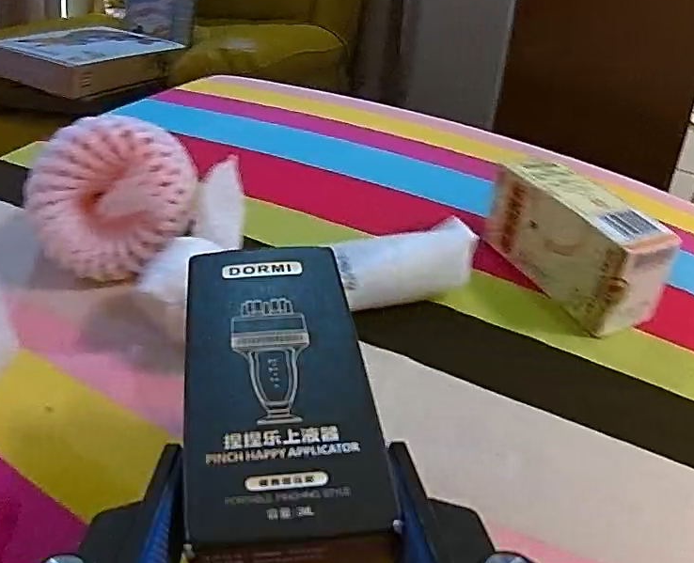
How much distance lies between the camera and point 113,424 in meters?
0.194

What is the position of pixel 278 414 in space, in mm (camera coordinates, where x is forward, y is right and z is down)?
(110, -13, 26)

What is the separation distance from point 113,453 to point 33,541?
0.144 feet

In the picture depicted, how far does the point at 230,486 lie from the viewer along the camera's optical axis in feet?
0.318

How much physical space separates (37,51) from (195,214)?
1050 millimetres

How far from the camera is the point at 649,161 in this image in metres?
0.723

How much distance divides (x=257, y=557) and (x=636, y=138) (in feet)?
2.587

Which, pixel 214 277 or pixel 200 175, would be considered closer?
pixel 214 277

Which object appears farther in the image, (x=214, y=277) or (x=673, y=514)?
(x=673, y=514)

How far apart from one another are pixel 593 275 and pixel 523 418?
0.086 m

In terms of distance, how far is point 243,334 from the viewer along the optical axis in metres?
0.126

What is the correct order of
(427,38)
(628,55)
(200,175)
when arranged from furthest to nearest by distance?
(427,38) → (628,55) → (200,175)

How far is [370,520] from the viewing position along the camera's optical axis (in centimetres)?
9.4

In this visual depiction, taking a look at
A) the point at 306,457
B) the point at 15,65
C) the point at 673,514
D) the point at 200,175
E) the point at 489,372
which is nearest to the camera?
the point at 306,457

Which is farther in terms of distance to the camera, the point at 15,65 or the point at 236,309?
the point at 15,65

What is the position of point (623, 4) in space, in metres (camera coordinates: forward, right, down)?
(0.629, 0.363, -0.360)

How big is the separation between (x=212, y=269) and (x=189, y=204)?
0.413 ft

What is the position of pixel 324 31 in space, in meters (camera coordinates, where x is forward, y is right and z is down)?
(1.362, -0.044, -0.627)

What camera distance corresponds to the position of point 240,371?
0.388 ft

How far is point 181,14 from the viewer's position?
1.334 m

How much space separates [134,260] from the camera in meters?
0.260

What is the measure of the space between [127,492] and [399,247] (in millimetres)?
153

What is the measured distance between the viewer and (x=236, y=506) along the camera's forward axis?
0.094 metres
